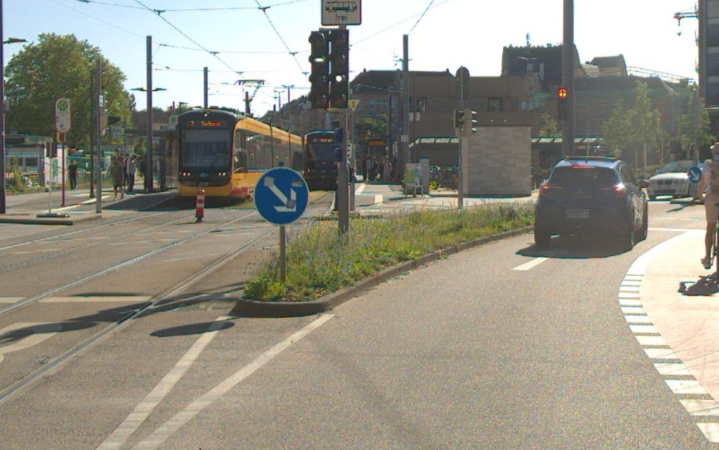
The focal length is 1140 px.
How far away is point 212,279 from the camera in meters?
15.4

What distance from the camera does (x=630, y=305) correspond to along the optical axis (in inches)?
488

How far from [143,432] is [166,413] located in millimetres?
548

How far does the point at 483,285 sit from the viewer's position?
14194mm

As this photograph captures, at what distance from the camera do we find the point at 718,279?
15.1 meters

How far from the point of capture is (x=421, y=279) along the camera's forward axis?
48.9 feet

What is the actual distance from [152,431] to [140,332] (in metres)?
4.00

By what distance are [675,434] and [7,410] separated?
4.14 meters

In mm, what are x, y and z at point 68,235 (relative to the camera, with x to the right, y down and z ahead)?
(-6345, 207, 25549)

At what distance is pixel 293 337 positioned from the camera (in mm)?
10139

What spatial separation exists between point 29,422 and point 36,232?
2094cm

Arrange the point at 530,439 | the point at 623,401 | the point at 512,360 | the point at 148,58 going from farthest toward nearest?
the point at 148,58
the point at 512,360
the point at 623,401
the point at 530,439

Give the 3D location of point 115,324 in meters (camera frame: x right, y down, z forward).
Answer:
(-2.33, 0.90, 11.20)

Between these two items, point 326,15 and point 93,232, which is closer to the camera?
point 326,15

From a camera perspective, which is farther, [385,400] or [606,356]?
[606,356]

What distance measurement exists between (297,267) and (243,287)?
77cm

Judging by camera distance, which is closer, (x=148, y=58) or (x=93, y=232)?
(x=93, y=232)

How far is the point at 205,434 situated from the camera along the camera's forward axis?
6.80 meters

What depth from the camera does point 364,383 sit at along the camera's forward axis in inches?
324

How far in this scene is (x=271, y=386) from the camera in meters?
8.13

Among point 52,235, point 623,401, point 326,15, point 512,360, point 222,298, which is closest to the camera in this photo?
point 623,401

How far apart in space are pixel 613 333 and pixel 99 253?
12.0 m

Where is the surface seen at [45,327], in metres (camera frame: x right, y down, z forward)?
(-2.94, 0.91, 11.03)
